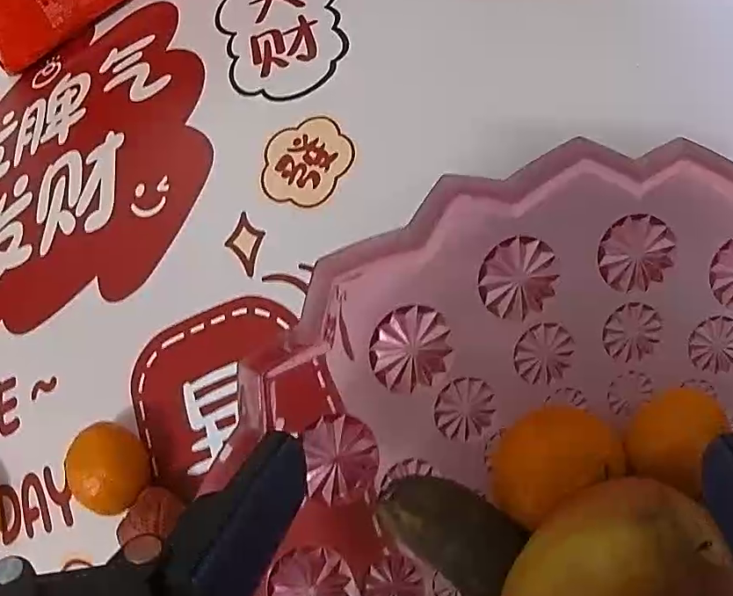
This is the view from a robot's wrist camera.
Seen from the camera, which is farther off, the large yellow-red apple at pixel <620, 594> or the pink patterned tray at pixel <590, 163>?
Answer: The pink patterned tray.
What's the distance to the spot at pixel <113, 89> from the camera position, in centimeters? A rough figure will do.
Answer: 33 centimeters.
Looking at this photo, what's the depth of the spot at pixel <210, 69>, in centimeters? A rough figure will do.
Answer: 31 centimeters.
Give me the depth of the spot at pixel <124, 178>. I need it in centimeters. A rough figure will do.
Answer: 29 centimeters.
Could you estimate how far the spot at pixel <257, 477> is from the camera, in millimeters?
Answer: 98 millimeters.
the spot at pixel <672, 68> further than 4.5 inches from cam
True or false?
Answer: True.
